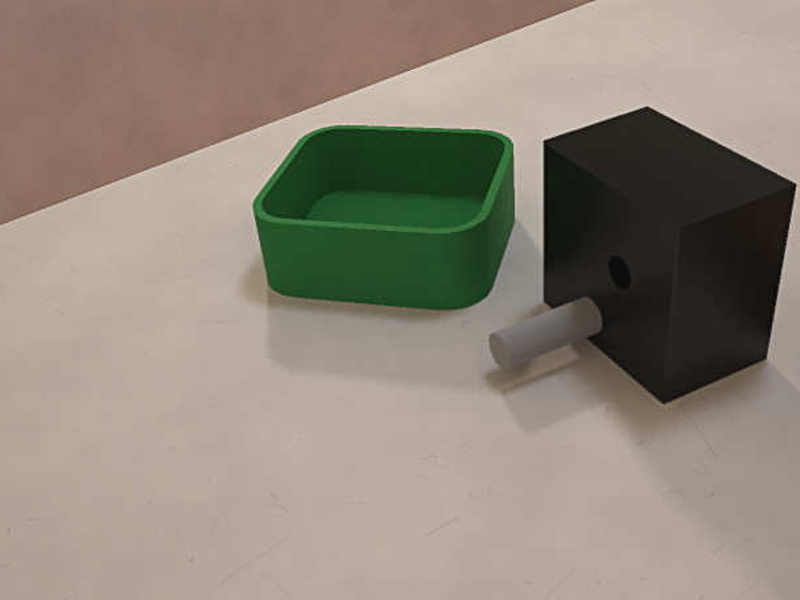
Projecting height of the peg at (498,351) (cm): 4 cm
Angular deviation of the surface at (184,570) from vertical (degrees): 90 degrees
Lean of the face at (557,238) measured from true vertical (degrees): 0 degrees
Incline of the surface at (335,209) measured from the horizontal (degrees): 0 degrees
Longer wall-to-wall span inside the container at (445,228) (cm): 8 cm
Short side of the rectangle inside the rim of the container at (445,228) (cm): 7 cm
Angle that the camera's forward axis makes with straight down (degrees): 55 degrees
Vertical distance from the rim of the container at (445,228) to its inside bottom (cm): 3 cm
